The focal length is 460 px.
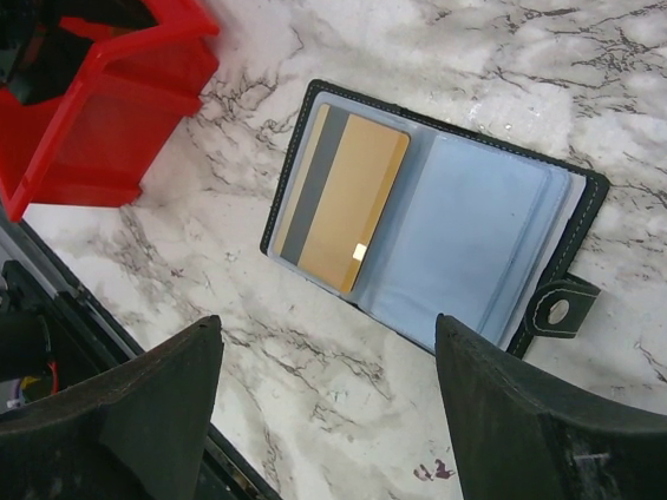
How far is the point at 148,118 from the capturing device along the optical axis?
305 millimetres

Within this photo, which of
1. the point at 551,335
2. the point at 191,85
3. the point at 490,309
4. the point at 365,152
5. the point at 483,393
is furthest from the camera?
the point at 191,85

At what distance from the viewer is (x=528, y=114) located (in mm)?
200

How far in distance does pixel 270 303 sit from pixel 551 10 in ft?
0.687

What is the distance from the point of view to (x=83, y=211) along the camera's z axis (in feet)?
1.336

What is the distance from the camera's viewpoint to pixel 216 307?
315mm

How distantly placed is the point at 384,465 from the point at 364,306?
0.089m

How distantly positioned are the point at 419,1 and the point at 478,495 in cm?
21.7

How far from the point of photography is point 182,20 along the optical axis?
26.4cm

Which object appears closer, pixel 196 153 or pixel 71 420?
pixel 71 420

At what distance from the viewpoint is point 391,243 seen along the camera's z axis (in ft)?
0.745

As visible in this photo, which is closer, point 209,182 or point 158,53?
point 158,53

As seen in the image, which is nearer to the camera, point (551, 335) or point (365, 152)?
point (551, 335)

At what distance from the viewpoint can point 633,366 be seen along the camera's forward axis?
0.179m

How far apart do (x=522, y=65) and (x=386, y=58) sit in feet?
0.225

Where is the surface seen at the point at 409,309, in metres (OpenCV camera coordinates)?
(0.037, 0.029, 0.224)

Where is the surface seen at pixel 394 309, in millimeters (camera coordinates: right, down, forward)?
(30, 30, 228)

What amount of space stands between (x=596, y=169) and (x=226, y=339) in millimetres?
238

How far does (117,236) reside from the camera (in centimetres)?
37.9

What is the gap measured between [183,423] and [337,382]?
0.516ft

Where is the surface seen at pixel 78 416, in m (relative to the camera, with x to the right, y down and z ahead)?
(-0.040, 0.026, 0.073)

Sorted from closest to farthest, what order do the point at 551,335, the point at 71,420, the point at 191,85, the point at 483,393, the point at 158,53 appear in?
the point at 71,420, the point at 483,393, the point at 551,335, the point at 158,53, the point at 191,85

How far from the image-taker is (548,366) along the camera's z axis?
0.197 metres
